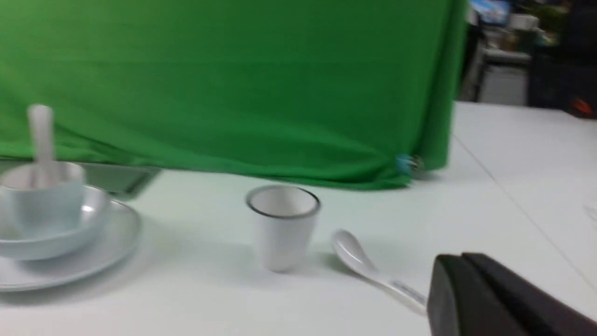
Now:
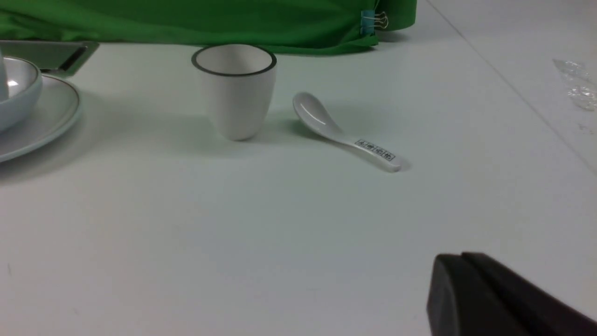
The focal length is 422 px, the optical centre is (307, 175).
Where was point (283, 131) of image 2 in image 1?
[320, 264]
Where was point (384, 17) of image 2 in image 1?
[417, 159]
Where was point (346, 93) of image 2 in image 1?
[381, 229]
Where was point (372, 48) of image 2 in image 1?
[406, 186]
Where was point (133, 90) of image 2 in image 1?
[187, 217]
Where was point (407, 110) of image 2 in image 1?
[441, 251]
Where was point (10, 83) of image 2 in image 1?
[84, 208]
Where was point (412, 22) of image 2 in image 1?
[445, 164]
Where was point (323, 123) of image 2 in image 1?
[360, 261]
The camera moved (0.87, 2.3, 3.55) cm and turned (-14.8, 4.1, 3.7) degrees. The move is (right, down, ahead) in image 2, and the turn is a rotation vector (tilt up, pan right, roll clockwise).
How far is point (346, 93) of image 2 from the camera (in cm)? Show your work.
In image 1: (381, 229)
Lens distortion: small
Without the rotation = (381, 229) rotated by (14.8, -4.1, -3.7) degrees = (350, 116)
Parallax in y = 116 − 93 = 23 px
Pixels from centre = 116 − 175 = -59 px
Depth = (focal length × move down − pixels from centre × move ahead) ÷ parallax = (422 × 2.3 − (-59) × 3.55) ÷ 23 = (970.6 − (-209.45)) ÷ 23 = 1180.05 ÷ 23 = 51.3 cm
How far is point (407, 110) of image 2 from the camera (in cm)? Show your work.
In image 1: (441, 251)
Lens distortion: small
Without the rotation = (441, 251) rotated by (14.8, -4.1, -3.7) degrees = (408, 133)
Parallax in y = 133 − 110 = 23 px
Pixels from centre = 133 − 175 = -42 px
Depth = (focal length × move down − pixels from centre × move ahead) ÷ parallax = (422 × 2.3 − (-42) × 3.55) ÷ 23 = (970.6 − (-149.1)) ÷ 23 = 1119.7 ÷ 23 = 48.7 cm
